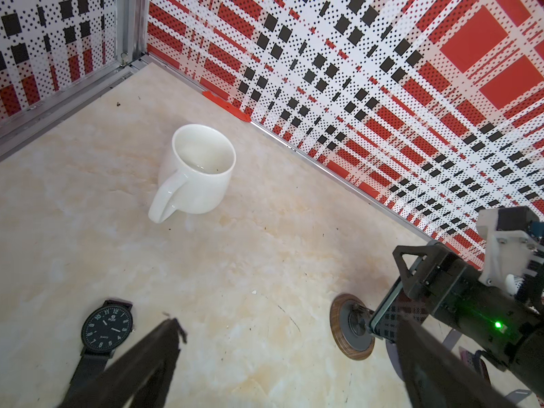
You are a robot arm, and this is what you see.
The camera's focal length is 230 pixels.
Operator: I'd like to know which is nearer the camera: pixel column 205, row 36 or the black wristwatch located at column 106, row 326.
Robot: The black wristwatch located at column 106, row 326.
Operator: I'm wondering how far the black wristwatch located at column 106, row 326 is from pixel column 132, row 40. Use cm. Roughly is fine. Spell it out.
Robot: Forty-seven centimetres.
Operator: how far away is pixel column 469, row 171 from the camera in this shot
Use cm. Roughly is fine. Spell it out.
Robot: Fifty-four centimetres.
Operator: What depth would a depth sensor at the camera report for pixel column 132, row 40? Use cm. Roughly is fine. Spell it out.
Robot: Forty-five centimetres.
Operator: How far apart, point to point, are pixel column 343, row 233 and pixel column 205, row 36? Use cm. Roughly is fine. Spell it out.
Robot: Forty-six centimetres.
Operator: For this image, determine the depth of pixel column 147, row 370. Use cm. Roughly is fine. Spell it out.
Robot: Eight centimetres.
